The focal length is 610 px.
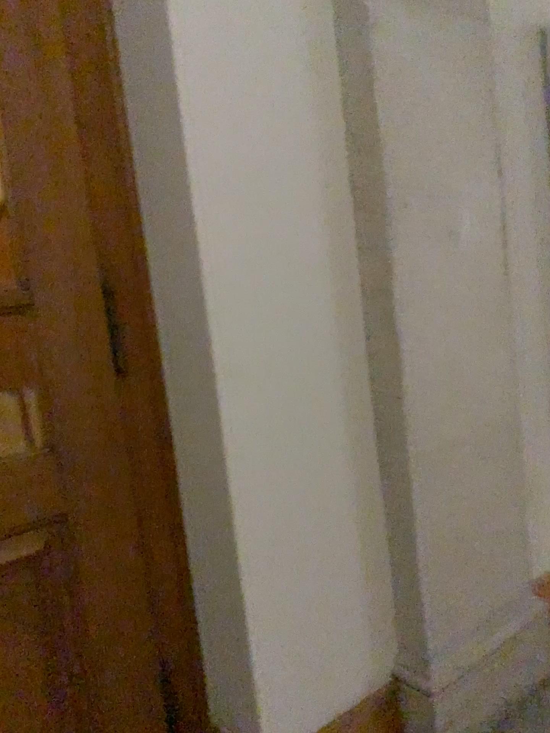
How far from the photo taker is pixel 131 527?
156 centimetres

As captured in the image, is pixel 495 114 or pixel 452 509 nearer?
pixel 452 509

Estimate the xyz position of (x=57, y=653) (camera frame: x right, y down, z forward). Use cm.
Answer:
(-51, 69, 143)

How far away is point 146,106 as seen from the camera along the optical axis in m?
1.42

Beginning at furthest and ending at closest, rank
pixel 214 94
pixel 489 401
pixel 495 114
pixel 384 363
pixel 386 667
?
pixel 495 114 → pixel 489 401 → pixel 386 667 → pixel 384 363 → pixel 214 94

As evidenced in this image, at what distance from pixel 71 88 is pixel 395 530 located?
4.53 ft

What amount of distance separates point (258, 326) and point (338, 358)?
0.28m

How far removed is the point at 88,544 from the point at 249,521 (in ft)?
1.28

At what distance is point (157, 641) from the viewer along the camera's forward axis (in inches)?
63.4

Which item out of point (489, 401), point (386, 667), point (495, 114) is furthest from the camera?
point (495, 114)

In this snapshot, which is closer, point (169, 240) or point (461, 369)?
point (169, 240)

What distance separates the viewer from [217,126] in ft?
4.57

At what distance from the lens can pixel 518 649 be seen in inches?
77.7

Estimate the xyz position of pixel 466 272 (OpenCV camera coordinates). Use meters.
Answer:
(0.57, -0.26, 1.82)

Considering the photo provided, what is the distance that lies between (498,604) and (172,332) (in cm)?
135

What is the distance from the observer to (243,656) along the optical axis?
1.49 meters

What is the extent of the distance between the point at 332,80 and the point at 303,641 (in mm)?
1458

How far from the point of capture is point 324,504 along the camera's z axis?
1628 millimetres

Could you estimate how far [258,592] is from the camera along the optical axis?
1.49 meters

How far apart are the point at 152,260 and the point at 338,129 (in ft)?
1.97

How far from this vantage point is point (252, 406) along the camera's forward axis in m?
1.48

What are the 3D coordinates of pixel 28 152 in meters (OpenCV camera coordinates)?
(-0.55, -0.46, 1.38)

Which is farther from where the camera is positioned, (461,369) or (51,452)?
(461,369)
